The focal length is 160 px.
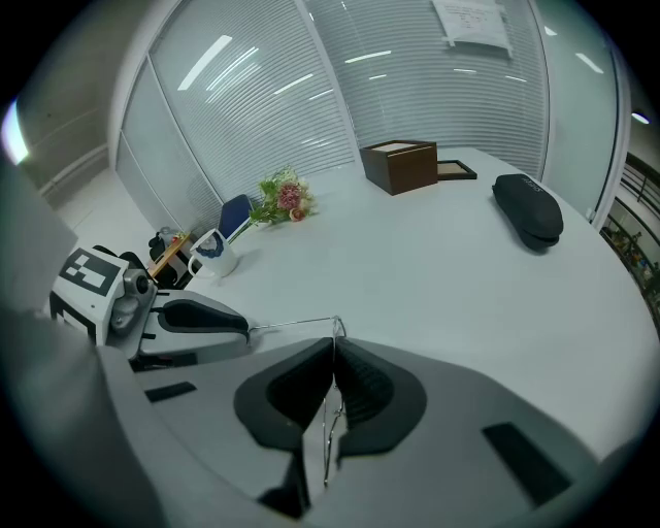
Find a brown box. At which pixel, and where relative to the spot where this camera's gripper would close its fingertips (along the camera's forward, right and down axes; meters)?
[401, 166], offset (0.176, 0.150, -0.253)

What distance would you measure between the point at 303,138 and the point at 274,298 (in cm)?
80.7

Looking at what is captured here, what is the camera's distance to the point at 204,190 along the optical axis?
1006 mm

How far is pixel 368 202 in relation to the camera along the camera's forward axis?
0.34m

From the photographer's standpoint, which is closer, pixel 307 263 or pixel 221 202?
pixel 307 263

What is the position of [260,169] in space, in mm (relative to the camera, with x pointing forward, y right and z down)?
(812, -440, -556)

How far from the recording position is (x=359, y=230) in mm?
268

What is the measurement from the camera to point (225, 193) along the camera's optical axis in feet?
3.23

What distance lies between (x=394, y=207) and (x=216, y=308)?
328mm

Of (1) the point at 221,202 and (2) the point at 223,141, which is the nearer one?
(2) the point at 223,141

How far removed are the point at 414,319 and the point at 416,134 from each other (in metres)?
0.82

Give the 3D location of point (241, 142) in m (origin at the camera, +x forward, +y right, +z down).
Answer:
(0.703, -0.535, -0.696)

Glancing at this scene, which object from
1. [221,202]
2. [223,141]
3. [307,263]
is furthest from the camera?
[221,202]

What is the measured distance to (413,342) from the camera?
120 mm

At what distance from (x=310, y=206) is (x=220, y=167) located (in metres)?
0.98

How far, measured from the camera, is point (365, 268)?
201mm

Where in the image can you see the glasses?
(337, 328)

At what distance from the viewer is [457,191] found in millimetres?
262

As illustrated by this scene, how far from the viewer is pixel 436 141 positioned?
539 millimetres
